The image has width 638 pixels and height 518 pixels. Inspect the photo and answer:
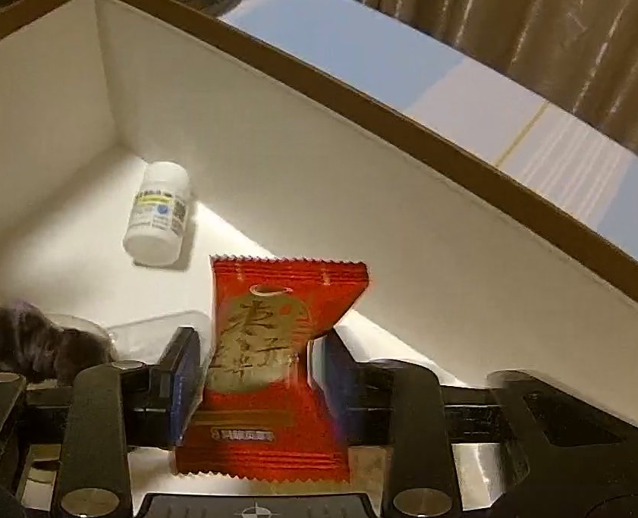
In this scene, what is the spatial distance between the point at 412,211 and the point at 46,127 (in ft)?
0.59

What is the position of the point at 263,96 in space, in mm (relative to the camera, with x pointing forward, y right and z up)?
(208, -20, 61)

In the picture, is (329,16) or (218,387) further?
(329,16)

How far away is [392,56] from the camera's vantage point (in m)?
0.39

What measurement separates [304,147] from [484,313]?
94 millimetres

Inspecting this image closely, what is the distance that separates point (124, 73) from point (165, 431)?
209 millimetres

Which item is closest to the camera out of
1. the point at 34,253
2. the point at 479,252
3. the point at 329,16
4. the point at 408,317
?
the point at 479,252

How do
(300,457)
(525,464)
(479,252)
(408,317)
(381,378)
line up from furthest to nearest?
(408,317)
(479,252)
(300,457)
(381,378)
(525,464)

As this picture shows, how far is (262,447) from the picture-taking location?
0.435 feet

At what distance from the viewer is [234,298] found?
0.15 meters

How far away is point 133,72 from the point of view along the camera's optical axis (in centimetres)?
24.8

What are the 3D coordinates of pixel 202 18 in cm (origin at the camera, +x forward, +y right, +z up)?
(20.1, -4.4, 9.2)

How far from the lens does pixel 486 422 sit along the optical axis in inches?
3.58

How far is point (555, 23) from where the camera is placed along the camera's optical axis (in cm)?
115.8

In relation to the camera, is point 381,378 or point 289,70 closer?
point 381,378

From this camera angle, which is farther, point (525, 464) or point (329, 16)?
point (329, 16)

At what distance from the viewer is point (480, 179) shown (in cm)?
17.6

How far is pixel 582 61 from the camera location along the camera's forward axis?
1.16 meters

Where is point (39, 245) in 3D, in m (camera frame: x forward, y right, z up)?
(0.266, -0.142, 0.005)

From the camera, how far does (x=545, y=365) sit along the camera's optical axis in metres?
0.21

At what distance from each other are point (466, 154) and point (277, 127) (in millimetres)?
77

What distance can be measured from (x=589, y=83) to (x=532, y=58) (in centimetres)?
15.8

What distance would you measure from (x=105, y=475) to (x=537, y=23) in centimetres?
138.3
